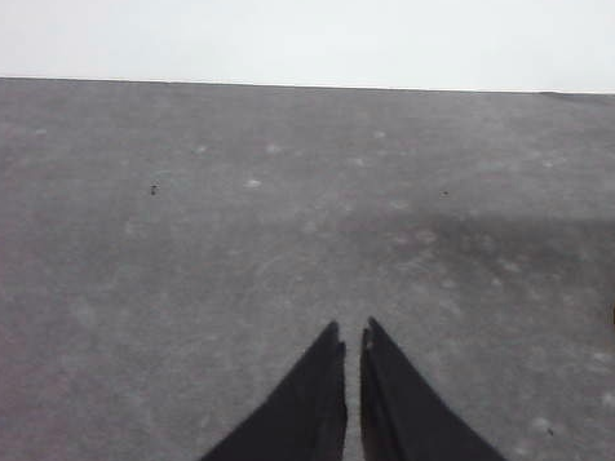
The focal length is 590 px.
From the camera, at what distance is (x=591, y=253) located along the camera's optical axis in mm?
414

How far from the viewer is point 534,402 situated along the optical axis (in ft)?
0.957

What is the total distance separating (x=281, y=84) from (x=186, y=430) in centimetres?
52.0

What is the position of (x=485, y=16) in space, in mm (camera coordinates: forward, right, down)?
(688, 215, -260)

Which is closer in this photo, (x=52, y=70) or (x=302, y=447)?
(x=302, y=447)

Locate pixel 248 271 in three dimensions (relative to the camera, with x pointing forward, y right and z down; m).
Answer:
(0.382, -0.037, 0.026)

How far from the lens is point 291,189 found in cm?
48.4

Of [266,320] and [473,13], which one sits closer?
[266,320]

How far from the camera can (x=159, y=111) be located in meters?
0.628

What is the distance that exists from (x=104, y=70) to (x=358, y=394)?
670 mm

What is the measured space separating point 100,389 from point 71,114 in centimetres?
39.4

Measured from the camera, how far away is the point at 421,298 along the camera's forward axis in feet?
1.187

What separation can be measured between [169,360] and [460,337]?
158 millimetres

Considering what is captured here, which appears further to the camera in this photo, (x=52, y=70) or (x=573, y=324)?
(x=52, y=70)

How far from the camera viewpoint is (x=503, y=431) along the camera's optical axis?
27.6 cm

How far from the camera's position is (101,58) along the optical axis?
2.273 ft

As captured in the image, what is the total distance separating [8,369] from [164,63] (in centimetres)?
47.5

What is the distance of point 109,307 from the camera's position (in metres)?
0.348

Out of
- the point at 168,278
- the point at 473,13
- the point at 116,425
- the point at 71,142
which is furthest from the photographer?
the point at 473,13

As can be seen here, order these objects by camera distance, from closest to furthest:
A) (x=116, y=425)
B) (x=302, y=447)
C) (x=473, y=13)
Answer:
(x=302, y=447) < (x=116, y=425) < (x=473, y=13)

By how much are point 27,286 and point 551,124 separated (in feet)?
1.785

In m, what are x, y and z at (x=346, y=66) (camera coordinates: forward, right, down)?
(0.713, 0.048, -0.202)

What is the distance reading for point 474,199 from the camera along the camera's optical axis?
0.480m
